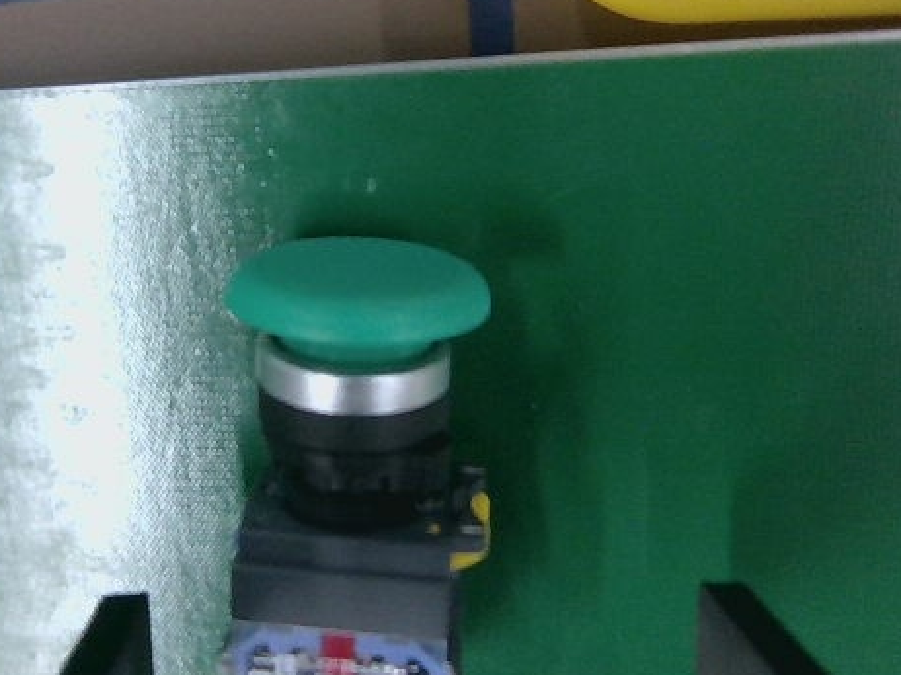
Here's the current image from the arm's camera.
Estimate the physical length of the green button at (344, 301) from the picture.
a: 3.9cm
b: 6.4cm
a
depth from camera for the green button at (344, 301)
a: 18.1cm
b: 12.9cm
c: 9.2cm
b
